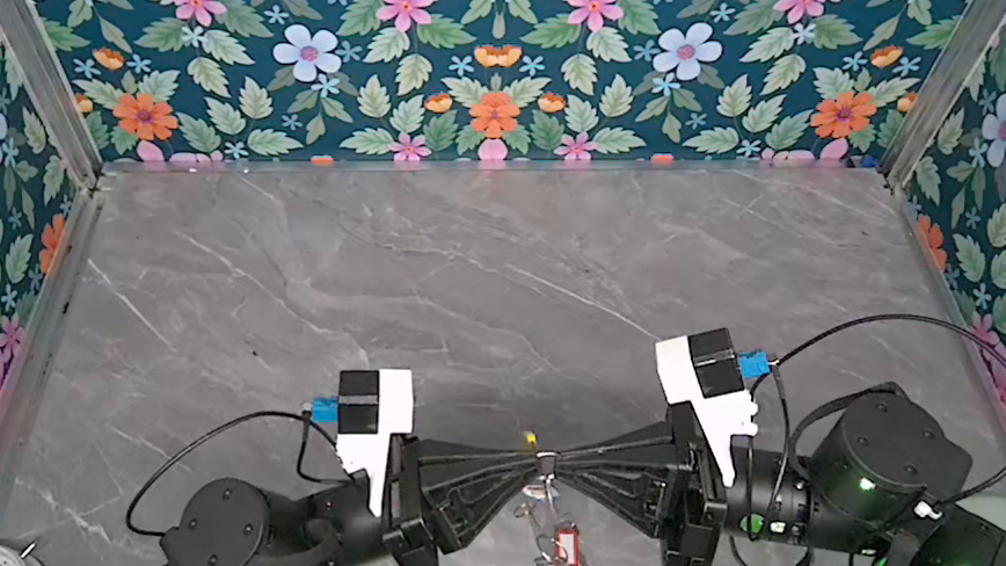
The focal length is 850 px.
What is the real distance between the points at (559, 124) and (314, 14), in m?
0.377
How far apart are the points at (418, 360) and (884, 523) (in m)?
0.617
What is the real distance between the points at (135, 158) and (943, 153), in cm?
115.7
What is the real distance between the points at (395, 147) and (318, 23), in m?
0.230
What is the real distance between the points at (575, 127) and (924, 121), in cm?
47.8
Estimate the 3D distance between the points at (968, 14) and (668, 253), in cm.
47.3
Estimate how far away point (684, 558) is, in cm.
52.6
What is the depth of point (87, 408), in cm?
99.0
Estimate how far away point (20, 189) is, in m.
1.111
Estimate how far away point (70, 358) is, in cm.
103.6
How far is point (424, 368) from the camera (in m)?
1.026
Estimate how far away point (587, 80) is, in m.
1.159
